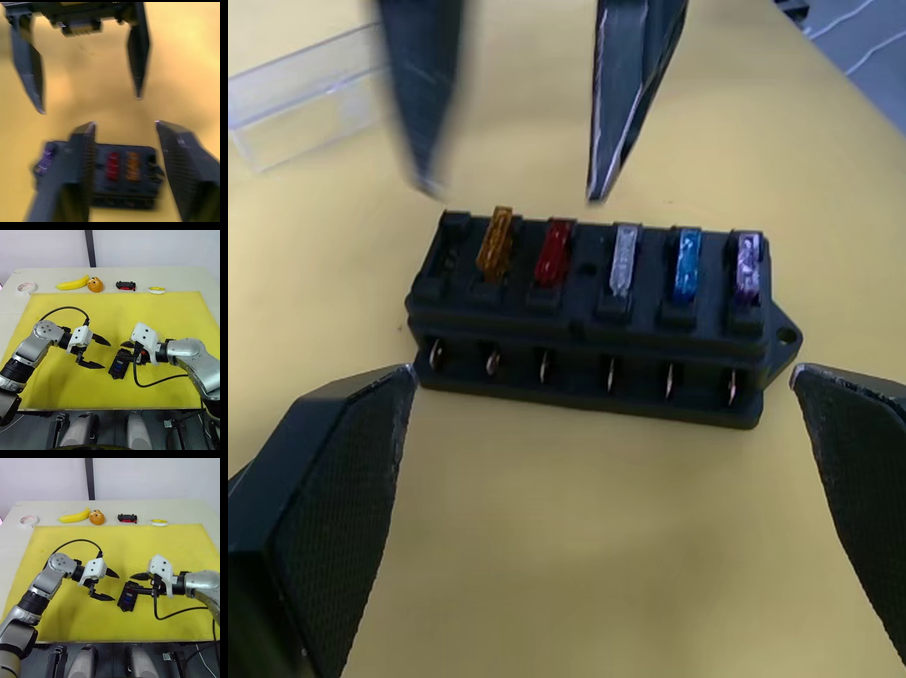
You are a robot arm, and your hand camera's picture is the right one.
The photo places the fuse box at (600, 328) at a depth of 13.8 cm.
In camera coordinates, the surface at (718, 376) has a depth of 14.3 cm.
Straight-line distance, the surface at (596, 393) to the fuse box at (600, 328): 2.2 cm.
The surface at (419, 303) and the surface at (878, 476) differ in depth, and the closer of them is the surface at (878, 476).
